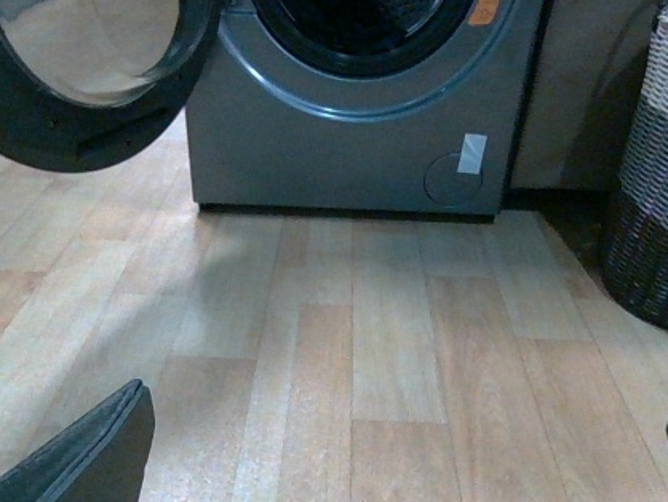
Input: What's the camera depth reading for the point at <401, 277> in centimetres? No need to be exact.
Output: 110 centimeters
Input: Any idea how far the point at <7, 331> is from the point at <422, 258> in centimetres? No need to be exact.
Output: 68 centimeters
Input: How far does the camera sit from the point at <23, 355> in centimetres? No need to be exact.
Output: 88 centimeters
